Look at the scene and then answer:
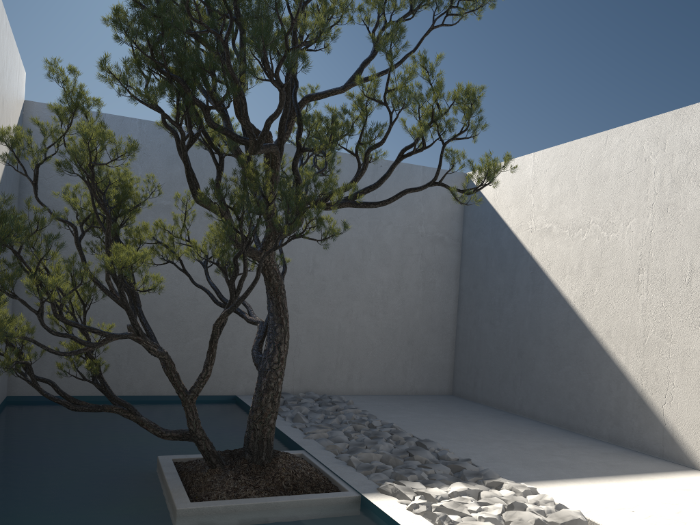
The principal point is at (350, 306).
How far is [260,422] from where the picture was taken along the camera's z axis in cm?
347

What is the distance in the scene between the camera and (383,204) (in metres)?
3.04

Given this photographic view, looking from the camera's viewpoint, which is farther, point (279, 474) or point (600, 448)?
point (600, 448)

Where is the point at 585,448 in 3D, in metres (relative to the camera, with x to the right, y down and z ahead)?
(1.92, 1.16, 4.92)

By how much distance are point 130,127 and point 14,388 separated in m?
2.73

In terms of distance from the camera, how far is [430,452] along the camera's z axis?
4.49 metres

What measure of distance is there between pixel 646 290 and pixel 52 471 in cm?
455

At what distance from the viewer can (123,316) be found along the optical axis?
5998mm

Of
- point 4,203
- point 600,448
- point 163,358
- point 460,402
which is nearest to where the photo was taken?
point 4,203

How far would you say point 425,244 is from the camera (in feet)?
23.9

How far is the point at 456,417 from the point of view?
598 centimetres

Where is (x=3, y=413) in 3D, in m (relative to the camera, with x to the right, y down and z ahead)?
(-2.91, 0.90, 5.08)

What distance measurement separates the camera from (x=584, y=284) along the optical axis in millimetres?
5581

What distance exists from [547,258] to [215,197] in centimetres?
413

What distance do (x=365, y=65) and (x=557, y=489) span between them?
108 inches

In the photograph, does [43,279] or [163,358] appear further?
[163,358]

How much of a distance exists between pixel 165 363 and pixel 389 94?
1.84m

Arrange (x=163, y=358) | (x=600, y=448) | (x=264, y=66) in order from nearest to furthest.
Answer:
(x=264, y=66), (x=163, y=358), (x=600, y=448)

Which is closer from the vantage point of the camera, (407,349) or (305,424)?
(305,424)

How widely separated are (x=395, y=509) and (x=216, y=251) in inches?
64.3

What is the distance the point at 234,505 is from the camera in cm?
312

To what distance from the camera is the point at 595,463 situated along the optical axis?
444 centimetres

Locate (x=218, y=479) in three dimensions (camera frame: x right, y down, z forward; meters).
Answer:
(-0.74, 0.97, 3.38)
